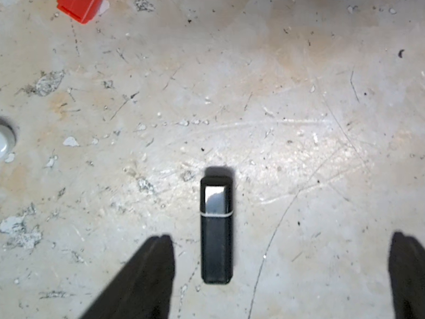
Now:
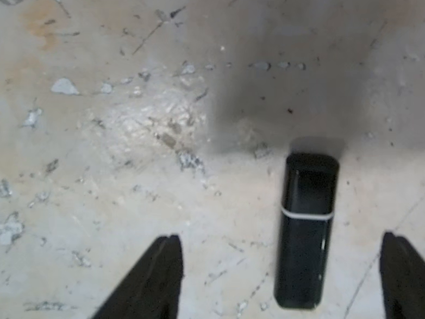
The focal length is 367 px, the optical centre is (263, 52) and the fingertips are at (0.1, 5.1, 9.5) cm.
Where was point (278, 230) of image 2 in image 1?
[200, 228]
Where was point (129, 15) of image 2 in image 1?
[108, 98]
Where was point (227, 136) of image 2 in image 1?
[166, 167]
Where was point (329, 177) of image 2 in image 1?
[226, 188]
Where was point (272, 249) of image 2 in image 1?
[199, 244]
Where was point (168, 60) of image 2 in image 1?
[130, 122]
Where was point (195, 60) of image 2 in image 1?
[145, 121]
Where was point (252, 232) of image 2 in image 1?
[186, 232]
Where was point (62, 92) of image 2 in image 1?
[69, 145]
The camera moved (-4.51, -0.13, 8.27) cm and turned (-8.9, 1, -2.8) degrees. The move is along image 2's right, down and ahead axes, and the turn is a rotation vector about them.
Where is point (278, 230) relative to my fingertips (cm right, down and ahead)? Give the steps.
Match in image 1: (200, 228)
Lens distortion: small
Without the rotation = (200, 228) rotated by (8.9, -1, 2.8) degrees = (191, 160)
Disparity in x = 191 - 278 = -87 px
Pixels from centre = 191 - 263 = -72 px
Depth = (focal length × move right - pixels from centre × move ahead) / disparity = (367 × (-4.51) - (-72) × 8.27) / (-87) = (-1655.17 - (-595.44)) / (-87) = -1059.73 / (-87) = 12.2 cm
Right of the camera ≈ 0.5 cm
Down from the camera ≈ 5.5 cm
From the fingertips = (right, down, depth) - fingertips = (0.5, 5.5, 12.2) - (0.1, 5.1, 9.5) = (0.4, 0.4, 2.7) cm
Between the fingers? no
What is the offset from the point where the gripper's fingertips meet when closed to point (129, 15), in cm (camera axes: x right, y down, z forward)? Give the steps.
Match in image 1: (108, 98)
Lens distortion: small, but non-square pixels can throw off triangulation
Depth ≈ 10.5 cm
Right of the camera = (x - centre x) × depth / focal length = (129 - 263) × 10.5 / 367 = -3.8 cm
Down from the camera = (y - centre y) × depth / focal length = (15 - 52) × 10.5 / 367 = -1.1 cm
From the fingertips = (right, down, depth) - fingertips = (-3.8, -1.1, 10.5) - (0.1, 5.1, 9.5) = (-3.9, -6.2, 1.0) cm
Between the fingers? no
